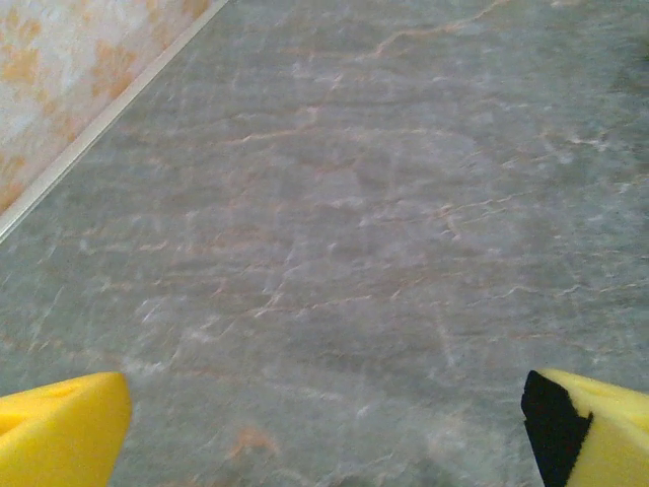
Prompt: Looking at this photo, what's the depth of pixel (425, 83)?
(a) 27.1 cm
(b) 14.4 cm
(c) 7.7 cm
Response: a

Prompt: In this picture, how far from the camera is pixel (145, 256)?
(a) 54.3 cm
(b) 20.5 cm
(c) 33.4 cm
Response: b

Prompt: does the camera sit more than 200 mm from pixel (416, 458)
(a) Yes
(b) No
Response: b

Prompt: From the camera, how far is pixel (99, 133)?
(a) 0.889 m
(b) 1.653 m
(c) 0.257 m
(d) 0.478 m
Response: c

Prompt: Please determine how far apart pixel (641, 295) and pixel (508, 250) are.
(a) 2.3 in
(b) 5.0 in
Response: a

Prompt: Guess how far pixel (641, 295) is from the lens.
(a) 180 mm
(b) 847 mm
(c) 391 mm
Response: a

